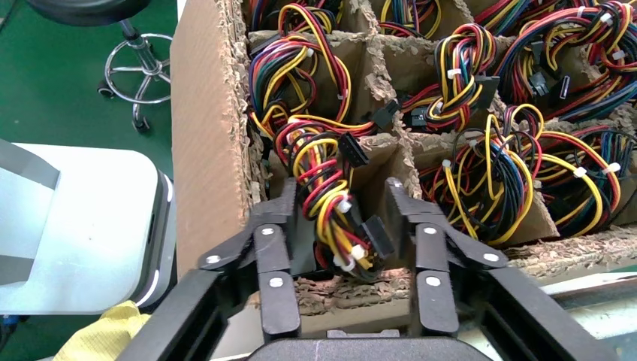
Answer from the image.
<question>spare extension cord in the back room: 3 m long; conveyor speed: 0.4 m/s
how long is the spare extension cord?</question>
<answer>3 m</answer>
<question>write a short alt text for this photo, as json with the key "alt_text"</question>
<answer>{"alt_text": "a black gripper reaching for a bundle of colorful wires in a divided cardboard box"}</answer>
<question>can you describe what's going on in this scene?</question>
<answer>a black two-fingered gripper is reaching into a cardboard box split into compartments, each holding bundles of colorful wires. one bundle sits between its fingers. off to the left there's a green floor, a stool with a metal base, a white surface and a bit of yellow cloth.</answer>
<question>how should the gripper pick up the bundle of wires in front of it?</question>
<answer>grip the middle of the bundle gently and lift slowly so it doesn't snag on the cardboard or the other wires.</answer>
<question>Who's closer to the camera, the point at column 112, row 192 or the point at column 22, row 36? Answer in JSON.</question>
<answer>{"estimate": "point at column 112, row 192"}</answer>
